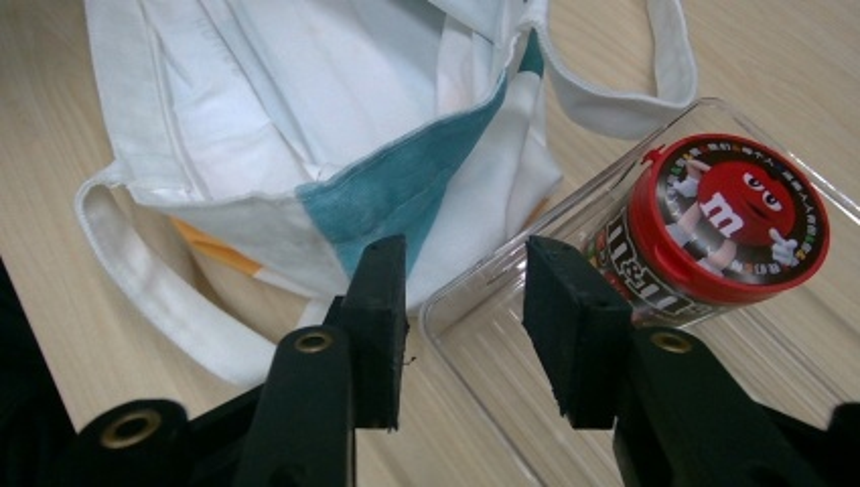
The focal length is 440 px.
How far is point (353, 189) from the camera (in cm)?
13.4
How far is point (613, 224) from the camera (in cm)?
18.8
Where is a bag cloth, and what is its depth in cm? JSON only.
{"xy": [323, 124], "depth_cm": 26.1}
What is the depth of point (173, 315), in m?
0.193
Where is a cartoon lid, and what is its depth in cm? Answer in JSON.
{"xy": [735, 205], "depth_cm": 15.5}
